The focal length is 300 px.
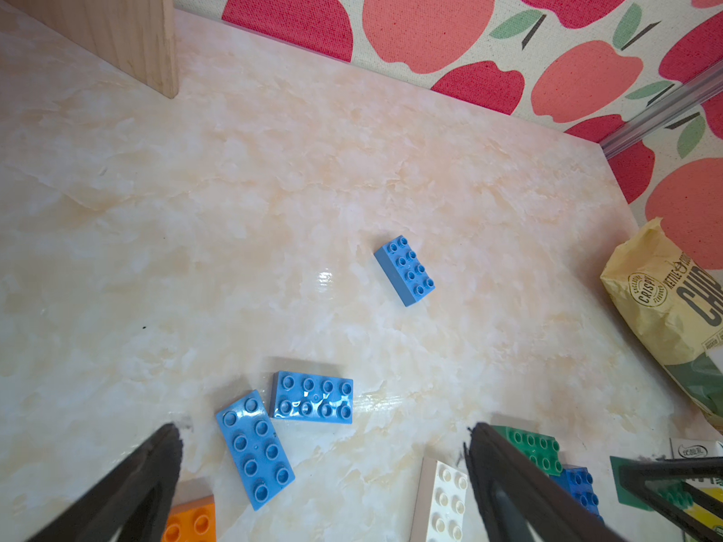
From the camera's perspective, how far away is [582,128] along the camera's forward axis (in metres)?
0.680

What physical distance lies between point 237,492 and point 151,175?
9.94 inches

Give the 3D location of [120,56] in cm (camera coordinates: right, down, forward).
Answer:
(-23.0, -19.2, 26.1)

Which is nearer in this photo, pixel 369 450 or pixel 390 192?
pixel 369 450

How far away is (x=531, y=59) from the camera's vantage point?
0.521 meters

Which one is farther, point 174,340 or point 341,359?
point 341,359

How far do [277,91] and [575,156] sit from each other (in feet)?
1.884

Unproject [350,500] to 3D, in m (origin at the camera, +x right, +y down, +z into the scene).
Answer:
(-0.010, 0.168, 0.241)

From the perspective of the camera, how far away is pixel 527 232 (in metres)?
0.469

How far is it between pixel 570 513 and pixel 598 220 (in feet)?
2.077

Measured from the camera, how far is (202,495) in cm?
19.9

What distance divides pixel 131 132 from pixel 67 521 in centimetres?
30.6

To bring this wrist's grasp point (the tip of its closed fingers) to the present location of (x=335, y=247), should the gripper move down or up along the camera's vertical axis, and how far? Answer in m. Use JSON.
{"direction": "up", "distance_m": 0.072}

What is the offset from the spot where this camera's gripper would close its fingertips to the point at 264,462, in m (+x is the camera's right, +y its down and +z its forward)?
(-0.057, 0.075, 0.110)

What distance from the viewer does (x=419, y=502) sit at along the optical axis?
0.261 m

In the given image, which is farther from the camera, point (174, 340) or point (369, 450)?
point (369, 450)

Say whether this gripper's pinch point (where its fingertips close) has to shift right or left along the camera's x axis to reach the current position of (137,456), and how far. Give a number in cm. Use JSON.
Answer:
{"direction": "left", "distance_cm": 4.6}

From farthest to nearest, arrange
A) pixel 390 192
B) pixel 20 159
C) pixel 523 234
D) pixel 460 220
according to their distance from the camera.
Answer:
pixel 523 234
pixel 460 220
pixel 390 192
pixel 20 159

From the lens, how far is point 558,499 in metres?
0.071

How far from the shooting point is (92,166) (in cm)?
23.2

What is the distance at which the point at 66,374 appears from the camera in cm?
18.4

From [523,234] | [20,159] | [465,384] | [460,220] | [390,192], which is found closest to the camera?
[20,159]

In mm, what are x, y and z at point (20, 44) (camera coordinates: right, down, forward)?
(-309, -192, 237)

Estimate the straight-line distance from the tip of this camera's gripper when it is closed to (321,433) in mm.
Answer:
171

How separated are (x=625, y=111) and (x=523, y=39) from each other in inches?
12.66

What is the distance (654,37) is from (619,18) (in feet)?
0.284

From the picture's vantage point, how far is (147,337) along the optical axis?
0.212 m
